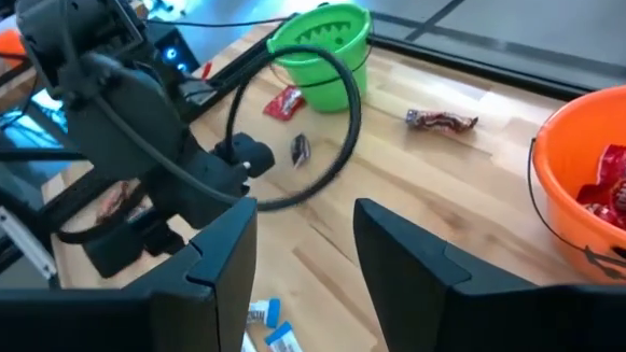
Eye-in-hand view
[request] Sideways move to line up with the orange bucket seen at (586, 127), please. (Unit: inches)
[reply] right: 10.8 in
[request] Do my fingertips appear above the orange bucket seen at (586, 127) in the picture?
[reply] no
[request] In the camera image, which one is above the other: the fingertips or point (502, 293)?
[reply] the fingertips
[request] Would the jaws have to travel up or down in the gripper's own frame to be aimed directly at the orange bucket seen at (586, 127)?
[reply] down
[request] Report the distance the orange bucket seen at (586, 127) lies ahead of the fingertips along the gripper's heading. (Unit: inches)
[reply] about 8.6 in
